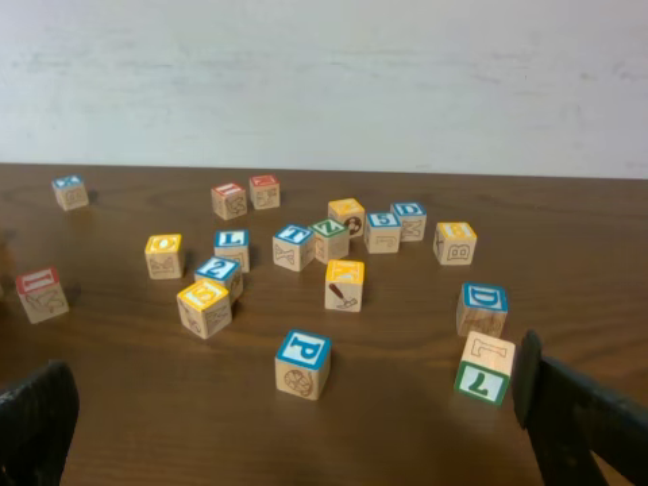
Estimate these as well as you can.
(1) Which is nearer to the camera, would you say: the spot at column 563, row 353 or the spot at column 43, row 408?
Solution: the spot at column 43, row 408
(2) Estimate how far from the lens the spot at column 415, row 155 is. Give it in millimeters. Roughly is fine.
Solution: 609 mm
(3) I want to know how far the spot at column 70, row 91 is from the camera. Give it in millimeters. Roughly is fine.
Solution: 570 mm
